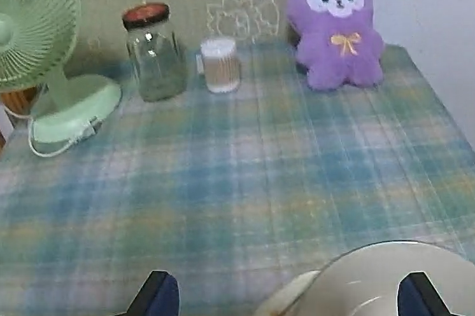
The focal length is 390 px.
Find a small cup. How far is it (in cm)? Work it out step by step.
Position in the image: (221, 65)
Edge pixels: (200, 66), (240, 64)
Size in the image = sqrt((240 - 200)**2 + (66 - 64)**2) = 40 px
Physical size ~ 6.0 cm
Depth = focal length * physical size / size in the image = 390 * 6.0 / 40 = 58.5 cm
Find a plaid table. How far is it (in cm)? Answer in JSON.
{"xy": [226, 187], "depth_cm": 45.1}
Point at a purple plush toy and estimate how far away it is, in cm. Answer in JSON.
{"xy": [339, 28], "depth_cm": 54.2}
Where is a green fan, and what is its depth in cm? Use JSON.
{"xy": [9, 20], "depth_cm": 34.7}
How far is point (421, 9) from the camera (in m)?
0.657
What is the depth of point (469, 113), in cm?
84.7
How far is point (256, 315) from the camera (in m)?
0.299
